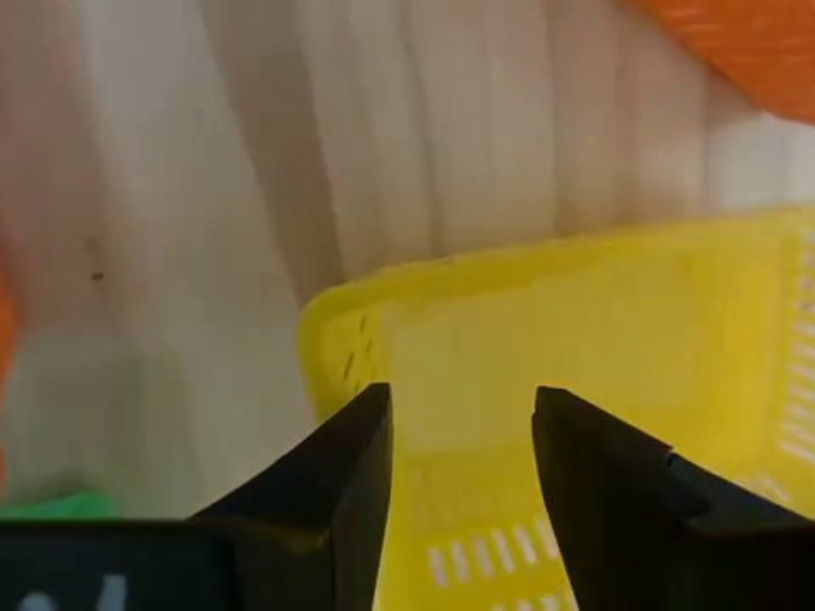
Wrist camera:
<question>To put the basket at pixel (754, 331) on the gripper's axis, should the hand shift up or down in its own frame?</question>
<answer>down</answer>
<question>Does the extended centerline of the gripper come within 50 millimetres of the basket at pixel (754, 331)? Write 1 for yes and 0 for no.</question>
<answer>0</answer>
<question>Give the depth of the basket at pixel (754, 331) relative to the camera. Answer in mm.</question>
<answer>approximately 196 millimetres</answer>
